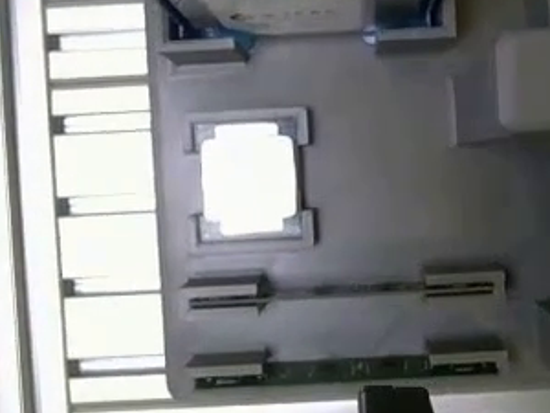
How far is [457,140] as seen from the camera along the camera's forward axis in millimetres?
329

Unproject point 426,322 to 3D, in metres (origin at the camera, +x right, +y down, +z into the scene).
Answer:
(0.072, 0.055, 0.338)

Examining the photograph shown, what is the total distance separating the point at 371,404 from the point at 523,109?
0.333 ft

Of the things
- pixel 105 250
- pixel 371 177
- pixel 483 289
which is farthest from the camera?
pixel 105 250

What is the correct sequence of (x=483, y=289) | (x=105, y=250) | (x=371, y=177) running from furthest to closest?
1. (x=105, y=250)
2. (x=371, y=177)
3. (x=483, y=289)

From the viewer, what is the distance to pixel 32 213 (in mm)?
365

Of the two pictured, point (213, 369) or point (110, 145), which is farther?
point (110, 145)

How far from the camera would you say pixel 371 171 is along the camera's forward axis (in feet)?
1.107

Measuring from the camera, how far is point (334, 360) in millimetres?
344

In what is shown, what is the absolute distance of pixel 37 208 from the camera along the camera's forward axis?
36.4 cm

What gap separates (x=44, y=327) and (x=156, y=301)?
5.7 cm

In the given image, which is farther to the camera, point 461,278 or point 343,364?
point 343,364

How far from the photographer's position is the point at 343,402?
35.5 centimetres

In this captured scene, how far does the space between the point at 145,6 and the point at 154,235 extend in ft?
0.361

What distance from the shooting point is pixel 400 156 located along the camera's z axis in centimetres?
33.6

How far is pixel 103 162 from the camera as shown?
359mm

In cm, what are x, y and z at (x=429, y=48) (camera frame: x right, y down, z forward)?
(7.2, -7.3, 32.8)

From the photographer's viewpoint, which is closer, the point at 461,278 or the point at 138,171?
the point at 461,278

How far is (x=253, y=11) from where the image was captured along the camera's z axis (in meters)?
0.286

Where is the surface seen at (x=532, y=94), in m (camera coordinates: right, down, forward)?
(0.072, -0.031, 0.196)

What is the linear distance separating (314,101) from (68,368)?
0.179 m

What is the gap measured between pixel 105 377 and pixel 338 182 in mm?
151

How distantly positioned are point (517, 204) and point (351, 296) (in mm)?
90
